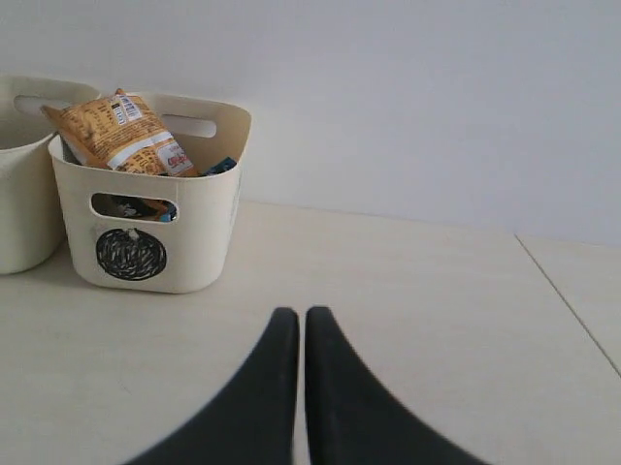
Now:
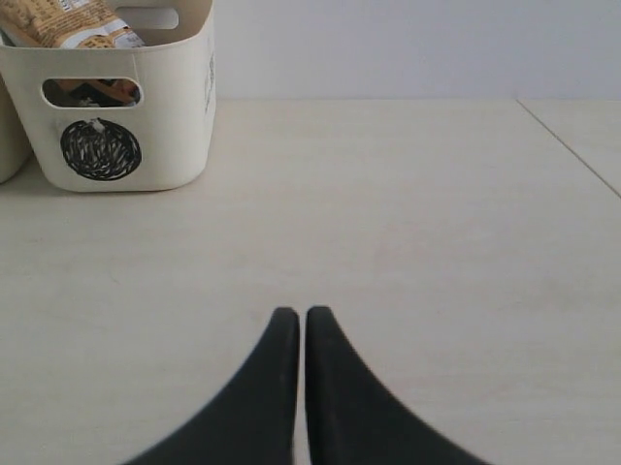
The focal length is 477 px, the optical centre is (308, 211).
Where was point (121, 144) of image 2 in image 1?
[150, 252]
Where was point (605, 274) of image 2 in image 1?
[583, 438]
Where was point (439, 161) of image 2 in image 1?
[437, 292]
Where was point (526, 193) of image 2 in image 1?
[516, 338]
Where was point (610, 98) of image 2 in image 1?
[603, 244]
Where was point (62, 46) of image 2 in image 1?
[114, 158]
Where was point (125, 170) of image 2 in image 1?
[149, 274]
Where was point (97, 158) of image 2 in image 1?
[126, 260]
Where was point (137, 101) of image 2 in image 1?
[171, 213]
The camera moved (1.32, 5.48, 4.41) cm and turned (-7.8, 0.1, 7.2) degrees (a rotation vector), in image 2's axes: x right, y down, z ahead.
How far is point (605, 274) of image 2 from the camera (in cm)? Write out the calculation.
Match in image 1: (583, 438)
Lens distortion: small
With the camera's turn undone = (583, 438) rotated by (7.8, -0.1, -7.2) degrees = (590, 329)
Disparity in y = 329 - 274 = 55 px
Pixels from centre = 329 - 211 = 118 px
Depth = (focal length * move down - pixels from centre * move ahead) / disparity = (477 * 5.48 - 118 * 4.41) / 55 = (2613.96 - 520.38) / 55 = 2093.58 / 55 = 38.1 cm
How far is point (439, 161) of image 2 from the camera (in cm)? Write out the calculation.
Match in image 1: (437, 292)
Lens distortion: small
With the camera's turn undone = (437, 292) rotated by (7.8, -0.1, -7.2) degrees = (440, 210)
Disparity in y = 210 - 161 = 49 px
Pixels from centre = 210 - 211 = -1 px
Depth = (focal length * move down - pixels from centre * move ahead) / disparity = (477 * 5.48 - (-1) * 4.41) / 49 = (2613.96 - (-4.41)) / 49 = 2618.37 / 49 = 53.4 cm
